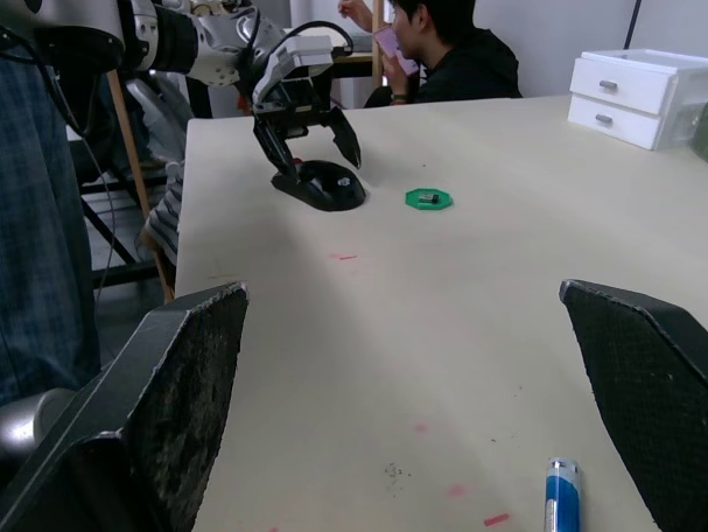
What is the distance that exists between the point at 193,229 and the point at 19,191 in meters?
0.394

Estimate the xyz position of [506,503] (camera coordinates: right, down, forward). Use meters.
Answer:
(0.065, 0.101, 0.194)

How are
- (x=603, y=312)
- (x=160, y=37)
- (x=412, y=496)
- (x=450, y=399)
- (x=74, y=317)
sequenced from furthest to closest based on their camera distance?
(x=74, y=317) > (x=160, y=37) > (x=450, y=399) > (x=412, y=496) > (x=603, y=312)

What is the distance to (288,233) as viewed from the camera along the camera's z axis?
1.356 feet

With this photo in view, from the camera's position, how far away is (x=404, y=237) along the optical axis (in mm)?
405

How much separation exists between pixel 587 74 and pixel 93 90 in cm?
68.7

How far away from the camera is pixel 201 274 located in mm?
356

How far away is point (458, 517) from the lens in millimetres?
189

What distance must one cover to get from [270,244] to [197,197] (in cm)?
13.4

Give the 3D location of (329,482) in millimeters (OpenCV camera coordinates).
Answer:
(-11, 96, 203)

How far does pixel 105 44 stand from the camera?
34.2 centimetres

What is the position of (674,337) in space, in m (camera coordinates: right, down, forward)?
(0.048, 0.011, 0.067)

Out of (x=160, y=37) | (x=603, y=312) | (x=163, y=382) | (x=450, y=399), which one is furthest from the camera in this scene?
(x=160, y=37)

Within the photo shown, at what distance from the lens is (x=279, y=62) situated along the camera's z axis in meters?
0.425

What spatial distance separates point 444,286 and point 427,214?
0.127 metres

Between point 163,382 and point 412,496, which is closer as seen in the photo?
point 163,382

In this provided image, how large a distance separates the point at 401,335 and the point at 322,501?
0.117 m

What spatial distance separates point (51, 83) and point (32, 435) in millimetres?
264

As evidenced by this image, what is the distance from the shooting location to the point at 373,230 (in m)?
0.417

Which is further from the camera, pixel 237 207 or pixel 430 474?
pixel 237 207

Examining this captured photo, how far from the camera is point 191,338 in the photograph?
71 mm

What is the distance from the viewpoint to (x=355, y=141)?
0.514m

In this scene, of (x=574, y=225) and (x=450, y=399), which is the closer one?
(x=450, y=399)
